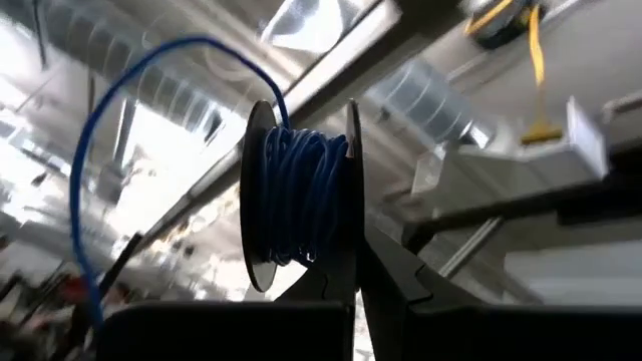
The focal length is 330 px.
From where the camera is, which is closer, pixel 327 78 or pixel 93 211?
pixel 327 78

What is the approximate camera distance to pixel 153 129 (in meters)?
3.207

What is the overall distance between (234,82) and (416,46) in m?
1.700

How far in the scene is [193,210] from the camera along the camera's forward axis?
302.2 centimetres

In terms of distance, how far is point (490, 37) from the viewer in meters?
1.413

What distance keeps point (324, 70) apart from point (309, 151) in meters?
1.181

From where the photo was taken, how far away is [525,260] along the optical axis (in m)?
3.333

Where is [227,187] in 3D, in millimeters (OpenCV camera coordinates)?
(-695, 28, 2357)

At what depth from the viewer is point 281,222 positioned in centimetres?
10.9

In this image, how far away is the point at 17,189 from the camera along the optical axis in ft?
14.529

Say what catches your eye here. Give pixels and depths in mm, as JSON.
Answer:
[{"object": "spool", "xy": [297, 196], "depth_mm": 109}]

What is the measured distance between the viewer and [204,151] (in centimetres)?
261.6

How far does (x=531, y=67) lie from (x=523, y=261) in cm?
237.3

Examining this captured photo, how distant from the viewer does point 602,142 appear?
5.528 ft

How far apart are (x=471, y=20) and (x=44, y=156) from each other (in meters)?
5.184

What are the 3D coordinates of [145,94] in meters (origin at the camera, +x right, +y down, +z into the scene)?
(-1.239, -0.619, 2.256)

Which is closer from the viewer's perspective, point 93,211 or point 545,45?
point 545,45

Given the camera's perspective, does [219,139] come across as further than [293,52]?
Yes
